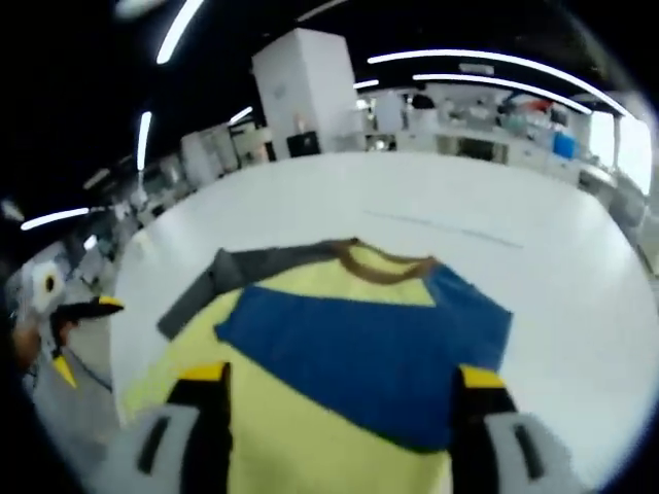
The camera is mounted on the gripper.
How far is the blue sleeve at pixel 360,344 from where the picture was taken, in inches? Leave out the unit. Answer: 7
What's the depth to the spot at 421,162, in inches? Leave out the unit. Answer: 26
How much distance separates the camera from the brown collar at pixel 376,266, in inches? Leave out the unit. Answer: 10
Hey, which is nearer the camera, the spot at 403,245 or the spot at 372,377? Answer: spot at 372,377
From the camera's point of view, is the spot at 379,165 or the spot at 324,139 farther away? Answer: spot at 324,139
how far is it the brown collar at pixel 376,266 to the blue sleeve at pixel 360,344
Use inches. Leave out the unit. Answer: 4
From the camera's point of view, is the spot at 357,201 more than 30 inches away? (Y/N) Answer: N.
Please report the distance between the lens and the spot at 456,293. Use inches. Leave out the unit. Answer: 8
